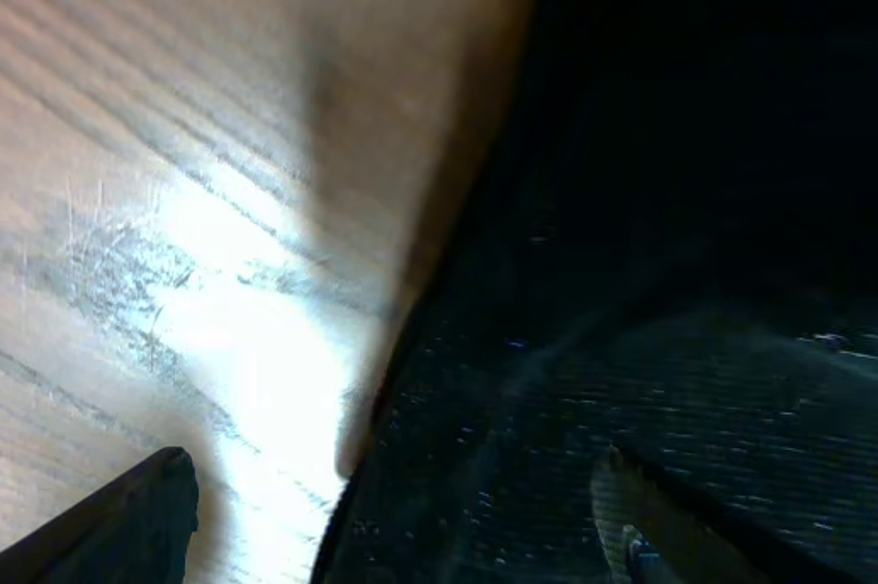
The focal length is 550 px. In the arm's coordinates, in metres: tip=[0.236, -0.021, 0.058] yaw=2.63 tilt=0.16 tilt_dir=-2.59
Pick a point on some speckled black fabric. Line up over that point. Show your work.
Speckled black fabric: pixel (676, 309)
Where the gripper would land: (375, 315)
Error right in the image ~ 0.092 m
Error up in the image ~ 0.001 m
Image right, in the arm's axes = (cos(yaw), sin(yaw)) = (cos(2.63), sin(2.63)) = (-0.872, 0.490)
Image up, in the arm's axes = (-sin(yaw), cos(yaw)) = (-0.490, -0.872)
Move = error right * image right + error up * image up = 0.092 * (-0.872, 0.490) + 0.001 * (-0.490, -0.872) = (-0.081, 0.044) m
New position = tip + move = (0.236, -0.021) + (-0.081, 0.044) = (0.155, 0.023) m
Distance to move = sqrt((-0.081)**2 + 0.044**2) = 0.092 m
Lined up to begin with (within 0.02 m)? 0.092 >= 0.02, so no
